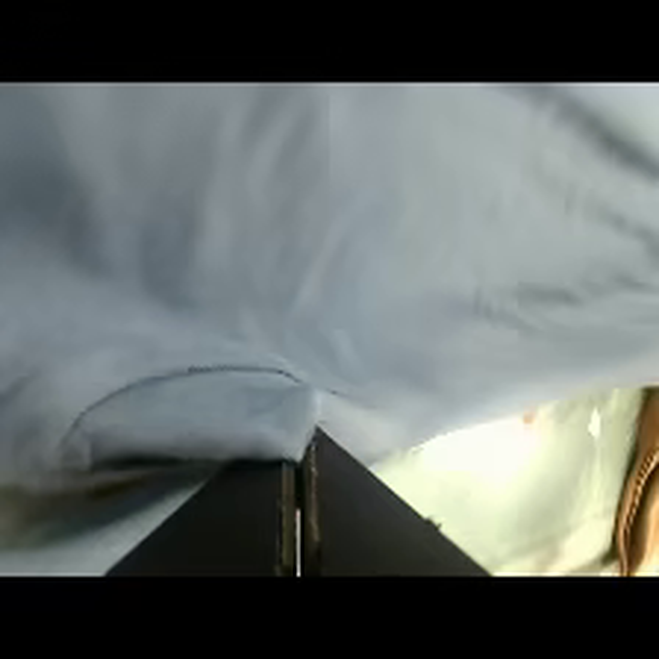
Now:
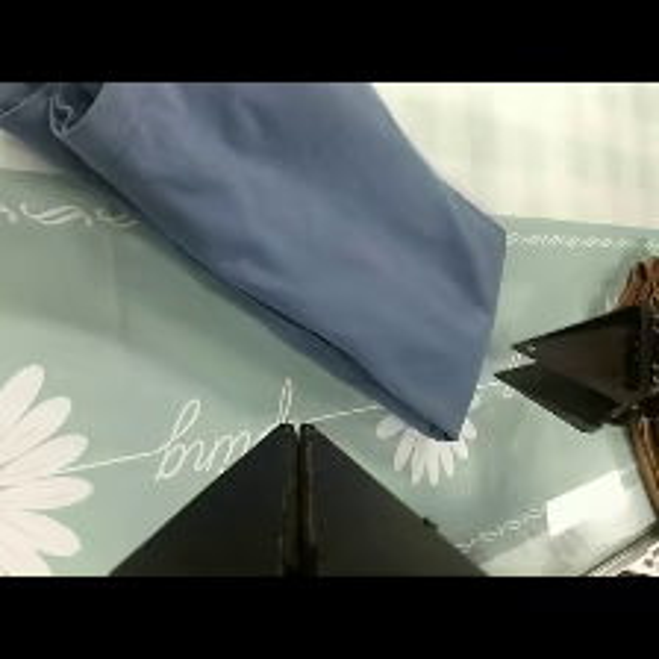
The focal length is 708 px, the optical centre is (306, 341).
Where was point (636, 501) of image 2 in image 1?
[608, 525]
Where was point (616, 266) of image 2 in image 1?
out of view
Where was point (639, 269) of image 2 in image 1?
out of view
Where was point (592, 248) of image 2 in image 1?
out of view
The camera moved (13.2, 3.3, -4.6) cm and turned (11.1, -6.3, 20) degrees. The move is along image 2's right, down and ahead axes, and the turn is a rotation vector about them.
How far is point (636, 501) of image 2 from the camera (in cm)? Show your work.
Same point in image 1: (608, 525)
Lens distortion: small
Without the rotation = (608, 525) rotated by (-11.1, 6.3, -20) degrees = (802, 547)
Disparity in x = 802 - 636 = 166 px
Pixels from centre = 802 - 306 = 496 px
Depth = (focal length × move right - pixels from centre × move ahead) / disparity = (708 × 13.2 - 496 × (-4.6)) / 166 = (9345.6 - (-2281.6)) / 166 = 11627.2 / 166 = 70.0 cm
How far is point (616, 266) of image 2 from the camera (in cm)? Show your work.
Same point in image 1: out of view, so can't triangulate
Depth by eye ≈ 70.2 cm
